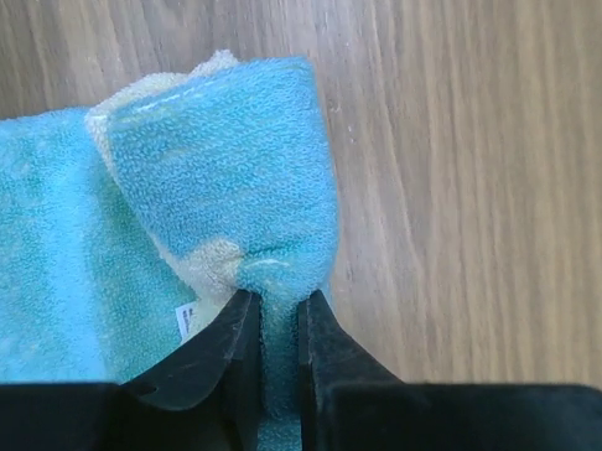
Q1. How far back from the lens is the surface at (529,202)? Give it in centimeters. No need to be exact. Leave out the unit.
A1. 19

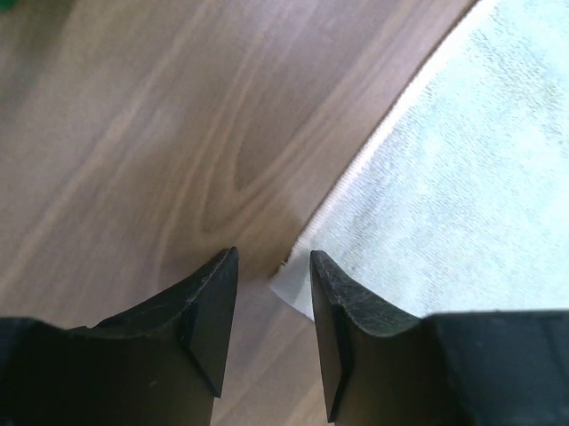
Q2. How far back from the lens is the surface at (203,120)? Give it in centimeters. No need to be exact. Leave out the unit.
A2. 13

